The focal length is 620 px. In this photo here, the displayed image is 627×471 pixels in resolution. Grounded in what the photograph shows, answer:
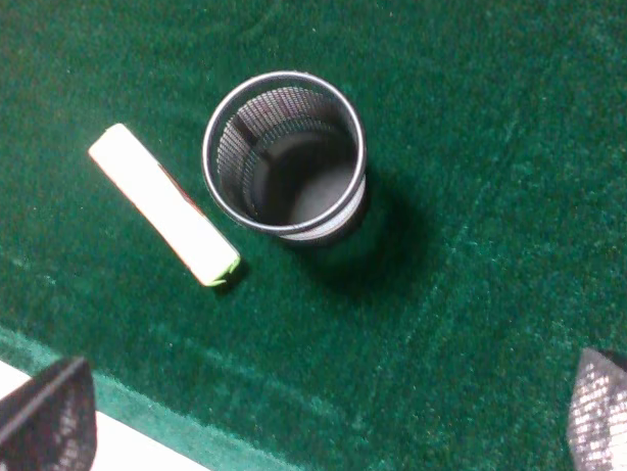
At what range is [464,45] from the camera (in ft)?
1.39

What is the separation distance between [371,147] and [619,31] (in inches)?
7.03

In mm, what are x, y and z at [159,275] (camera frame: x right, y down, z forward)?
(-106, 28, 431)

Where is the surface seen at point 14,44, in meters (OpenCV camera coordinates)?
(-0.221, -0.141, 0.465)

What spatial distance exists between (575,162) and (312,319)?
0.652ft

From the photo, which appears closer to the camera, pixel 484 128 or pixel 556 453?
pixel 556 453

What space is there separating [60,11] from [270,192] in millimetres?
212

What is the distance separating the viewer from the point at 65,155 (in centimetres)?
45.0

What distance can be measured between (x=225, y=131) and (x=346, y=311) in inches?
5.67

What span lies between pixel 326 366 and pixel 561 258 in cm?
16.6

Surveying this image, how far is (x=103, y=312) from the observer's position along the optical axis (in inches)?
17.08

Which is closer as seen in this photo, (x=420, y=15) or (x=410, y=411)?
(x=410, y=411)

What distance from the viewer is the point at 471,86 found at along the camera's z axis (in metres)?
0.42

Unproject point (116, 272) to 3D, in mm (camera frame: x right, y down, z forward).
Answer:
(-137, 26, 436)

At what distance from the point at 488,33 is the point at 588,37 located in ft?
0.21

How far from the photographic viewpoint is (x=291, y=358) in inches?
16.27

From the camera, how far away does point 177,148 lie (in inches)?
17.31

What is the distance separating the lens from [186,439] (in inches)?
16.42

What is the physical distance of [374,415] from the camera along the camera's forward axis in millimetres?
402

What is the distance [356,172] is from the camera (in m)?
0.32
